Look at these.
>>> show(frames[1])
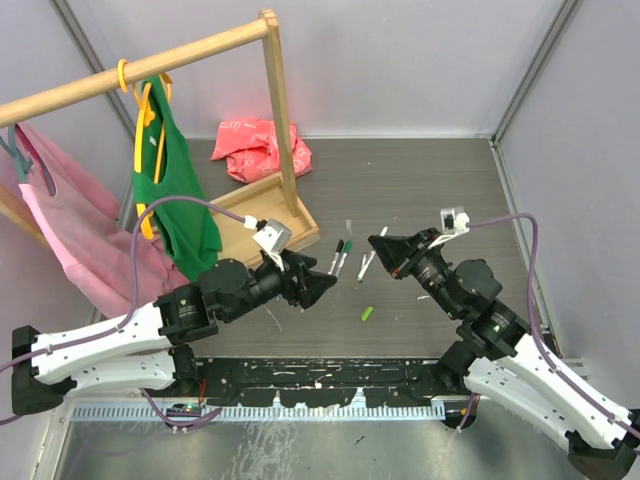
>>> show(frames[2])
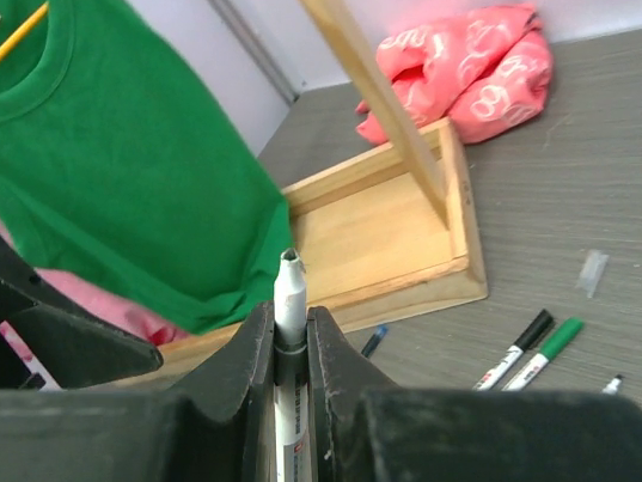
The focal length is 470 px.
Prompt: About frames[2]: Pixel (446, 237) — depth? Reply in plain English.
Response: The camera is 20.7 inches from pixel (446, 237).

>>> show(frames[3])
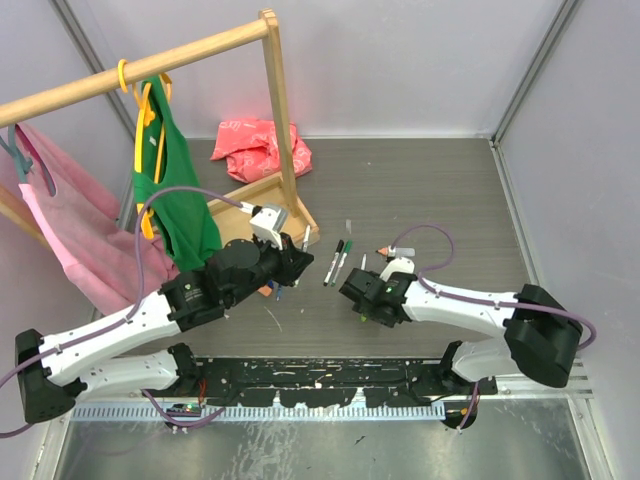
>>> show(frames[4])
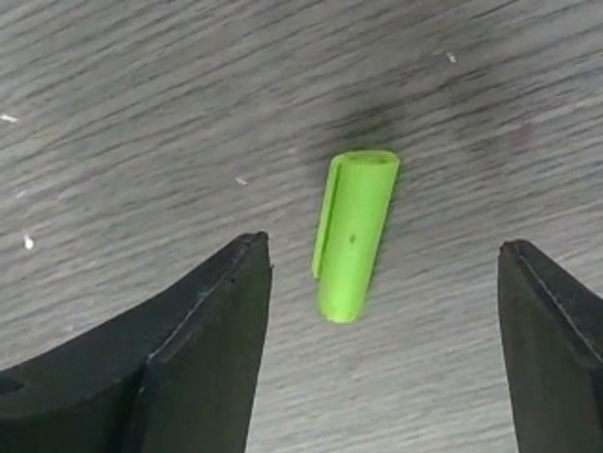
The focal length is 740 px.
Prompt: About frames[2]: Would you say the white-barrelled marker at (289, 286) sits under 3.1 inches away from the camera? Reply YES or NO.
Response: NO.

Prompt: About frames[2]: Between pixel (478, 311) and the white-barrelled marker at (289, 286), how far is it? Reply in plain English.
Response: About 15.0 inches.

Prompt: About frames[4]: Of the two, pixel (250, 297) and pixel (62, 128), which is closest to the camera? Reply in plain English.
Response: Pixel (250, 297).

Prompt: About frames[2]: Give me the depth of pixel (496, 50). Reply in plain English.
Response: That's 22.6 inches.

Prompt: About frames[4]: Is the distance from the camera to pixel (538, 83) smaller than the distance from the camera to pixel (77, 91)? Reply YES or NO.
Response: YES.

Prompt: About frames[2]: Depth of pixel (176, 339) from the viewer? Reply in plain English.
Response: I'd say 24.9 inches.

